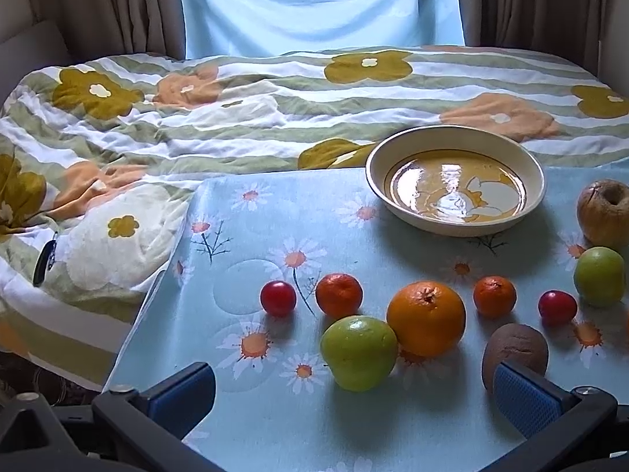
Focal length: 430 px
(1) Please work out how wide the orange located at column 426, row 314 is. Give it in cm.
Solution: 5.5 cm
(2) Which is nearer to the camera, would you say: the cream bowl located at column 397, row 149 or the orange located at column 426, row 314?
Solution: The orange
